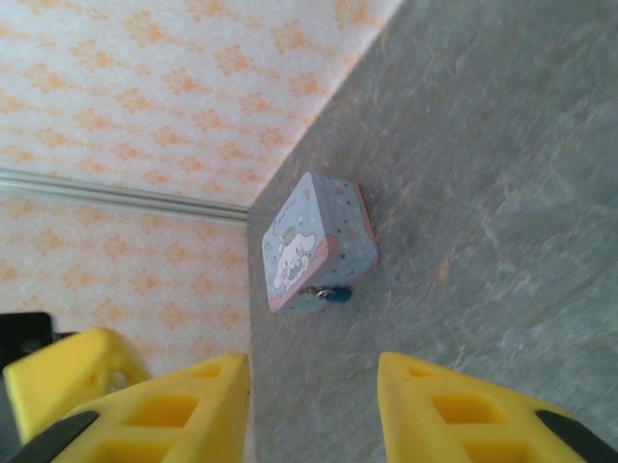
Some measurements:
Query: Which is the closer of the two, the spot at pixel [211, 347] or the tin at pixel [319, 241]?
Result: The tin at pixel [319, 241].
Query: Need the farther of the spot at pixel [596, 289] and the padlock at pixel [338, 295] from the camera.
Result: The padlock at pixel [338, 295].
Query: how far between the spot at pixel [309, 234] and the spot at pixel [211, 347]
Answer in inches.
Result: 18.9 in.
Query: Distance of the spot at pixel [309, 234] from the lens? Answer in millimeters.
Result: 458 mm.
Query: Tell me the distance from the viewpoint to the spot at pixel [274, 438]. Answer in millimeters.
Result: 648 mm.
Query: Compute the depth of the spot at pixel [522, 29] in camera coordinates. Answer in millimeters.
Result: 318 mm.
